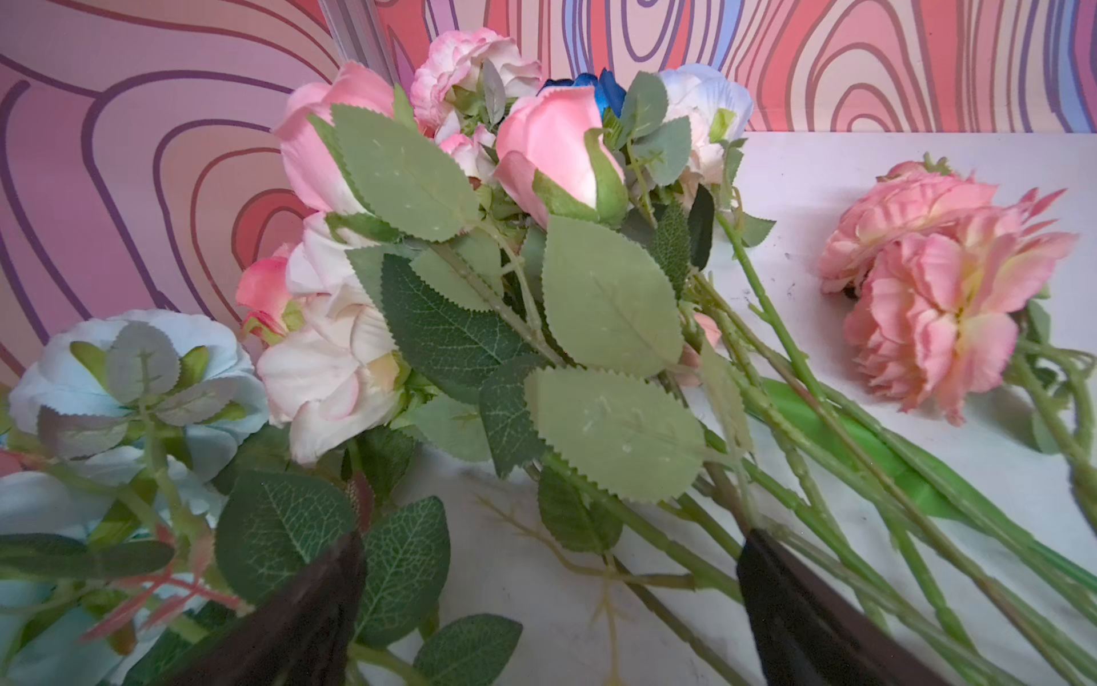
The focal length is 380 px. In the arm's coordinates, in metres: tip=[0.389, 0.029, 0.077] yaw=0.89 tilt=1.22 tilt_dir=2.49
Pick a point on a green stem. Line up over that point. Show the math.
Green stem: pixel (710, 577)
Where the gripper would land: (561, 613)
Error right in the picture ≈ 0.056 m
Error up in the picture ≈ 0.008 m
Picture right, in the arm's axes = (cos(yaw), sin(yaw)) = (cos(0.89), sin(0.89)) = (0.629, 0.777)
Picture up, in the arm's axes = (-sin(yaw), cos(yaw)) = (-0.777, 0.629)
Move = error right × picture right + error up × picture up = 0.056 × (0.629, 0.777) + 0.008 × (-0.777, 0.629) = (0.029, 0.049) m
Goal = tip + move = (0.389, 0.029) + (0.029, 0.049) = (0.418, 0.078) m
Length of the move = √(0.029² + 0.049²) = 0.057 m
Lined up before the move (within 0.02 m)? 0.057 ≥ 0.02, so no
